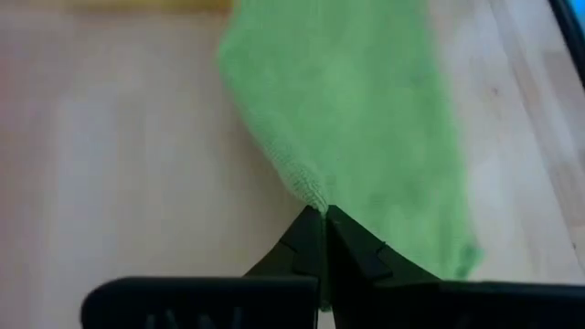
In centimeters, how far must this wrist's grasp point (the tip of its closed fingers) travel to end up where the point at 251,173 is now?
9.5

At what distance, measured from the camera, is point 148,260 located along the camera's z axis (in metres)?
0.165

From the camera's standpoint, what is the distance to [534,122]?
28.0 centimetres

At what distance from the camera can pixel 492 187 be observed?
0.800ft

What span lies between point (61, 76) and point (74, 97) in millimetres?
16

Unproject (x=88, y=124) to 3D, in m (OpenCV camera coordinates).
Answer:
(-0.125, -0.026, 0.178)

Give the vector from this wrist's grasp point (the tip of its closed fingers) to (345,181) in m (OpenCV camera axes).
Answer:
(0.024, -0.009, 0.095)

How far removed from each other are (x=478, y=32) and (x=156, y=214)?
1.099 feet

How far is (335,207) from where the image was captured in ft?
0.324

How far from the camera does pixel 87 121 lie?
0.584 feet

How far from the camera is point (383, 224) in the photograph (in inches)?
8.03

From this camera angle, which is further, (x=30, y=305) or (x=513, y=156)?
(x=513, y=156)

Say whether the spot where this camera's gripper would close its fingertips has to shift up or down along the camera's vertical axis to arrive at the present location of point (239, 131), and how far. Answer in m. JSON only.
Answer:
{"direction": "up", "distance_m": 0.044}

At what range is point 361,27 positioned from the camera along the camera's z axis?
24.7 cm

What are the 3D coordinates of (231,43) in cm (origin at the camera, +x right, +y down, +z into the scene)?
(-4.4, -8.6, 20.5)

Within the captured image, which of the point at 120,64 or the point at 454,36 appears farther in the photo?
the point at 454,36

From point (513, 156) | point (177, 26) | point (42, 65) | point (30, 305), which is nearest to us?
point (30, 305)

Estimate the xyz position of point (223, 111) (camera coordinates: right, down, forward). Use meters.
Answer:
(-0.049, -0.038, 0.202)

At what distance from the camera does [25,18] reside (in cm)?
18.6

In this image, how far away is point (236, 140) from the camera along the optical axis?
0.199 meters

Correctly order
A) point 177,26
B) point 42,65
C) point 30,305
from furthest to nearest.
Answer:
point 177,26 → point 42,65 → point 30,305

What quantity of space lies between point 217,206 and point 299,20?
15.2cm

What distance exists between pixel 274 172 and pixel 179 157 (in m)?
0.061

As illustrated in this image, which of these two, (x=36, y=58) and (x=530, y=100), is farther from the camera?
(x=530, y=100)

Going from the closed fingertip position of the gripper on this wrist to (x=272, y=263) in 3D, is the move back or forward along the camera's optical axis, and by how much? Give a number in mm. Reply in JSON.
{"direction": "back", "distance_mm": 46}

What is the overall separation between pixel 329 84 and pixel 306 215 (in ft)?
0.502

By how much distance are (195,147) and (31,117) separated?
93 mm
